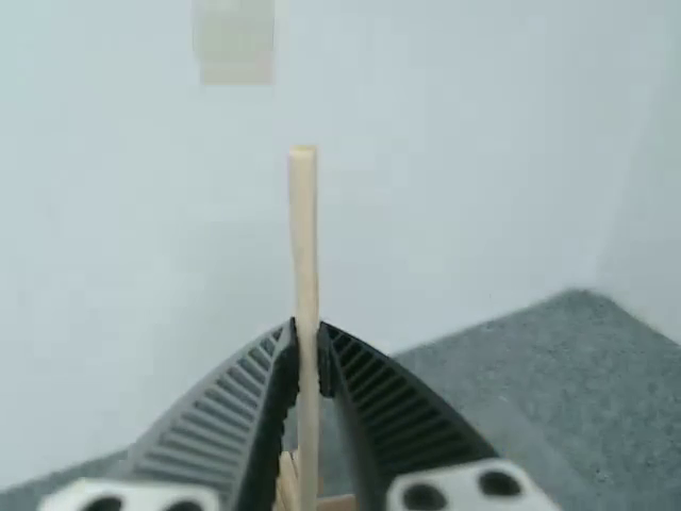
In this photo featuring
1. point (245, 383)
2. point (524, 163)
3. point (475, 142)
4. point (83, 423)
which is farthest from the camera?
point (524, 163)

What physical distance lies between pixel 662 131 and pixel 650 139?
0.64 inches

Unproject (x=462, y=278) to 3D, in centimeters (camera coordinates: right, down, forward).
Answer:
(14.8, 2.6, 57.6)

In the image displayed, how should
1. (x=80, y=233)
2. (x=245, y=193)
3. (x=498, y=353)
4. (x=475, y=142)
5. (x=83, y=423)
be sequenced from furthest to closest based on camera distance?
1. (x=498, y=353)
2. (x=475, y=142)
3. (x=83, y=423)
4. (x=245, y=193)
5. (x=80, y=233)

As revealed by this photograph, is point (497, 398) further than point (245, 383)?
Yes

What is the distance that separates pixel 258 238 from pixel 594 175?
1.440ft

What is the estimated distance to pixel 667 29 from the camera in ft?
1.752

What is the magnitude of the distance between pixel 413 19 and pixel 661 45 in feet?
1.153

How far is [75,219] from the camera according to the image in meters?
0.333

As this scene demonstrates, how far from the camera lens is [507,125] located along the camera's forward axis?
48.7cm

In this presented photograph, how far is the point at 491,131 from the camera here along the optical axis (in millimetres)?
480

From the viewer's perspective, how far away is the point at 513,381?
553 mm

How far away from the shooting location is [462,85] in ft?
1.426

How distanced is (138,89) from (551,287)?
589mm

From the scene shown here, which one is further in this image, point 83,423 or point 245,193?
point 83,423

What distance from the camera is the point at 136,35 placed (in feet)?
0.972

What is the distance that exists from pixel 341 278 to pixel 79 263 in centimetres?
23.2

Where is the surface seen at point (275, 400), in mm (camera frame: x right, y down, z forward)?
(-13, 30, 101)

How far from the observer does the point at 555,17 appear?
44.8cm

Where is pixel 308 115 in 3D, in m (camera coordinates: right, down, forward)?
(-0.024, -0.110, 0.376)

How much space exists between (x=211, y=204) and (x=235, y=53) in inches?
4.42

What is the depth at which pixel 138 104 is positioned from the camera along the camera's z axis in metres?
0.316

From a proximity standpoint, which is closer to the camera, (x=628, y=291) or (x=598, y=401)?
(x=598, y=401)
